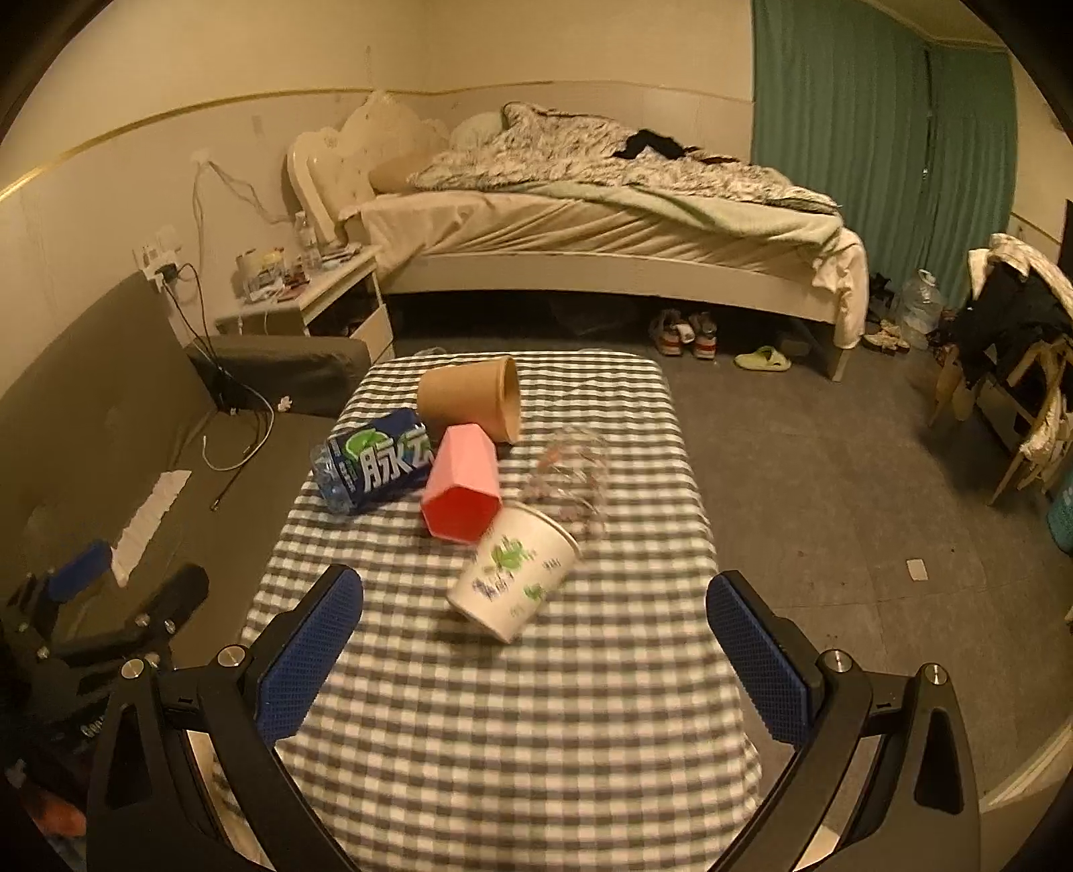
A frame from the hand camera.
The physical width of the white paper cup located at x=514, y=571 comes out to 0.057 m.
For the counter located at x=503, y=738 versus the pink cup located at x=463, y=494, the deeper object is the pink cup.
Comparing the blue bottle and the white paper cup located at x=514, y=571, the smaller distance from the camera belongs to the white paper cup.
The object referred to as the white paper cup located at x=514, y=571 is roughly 0.085 m long.
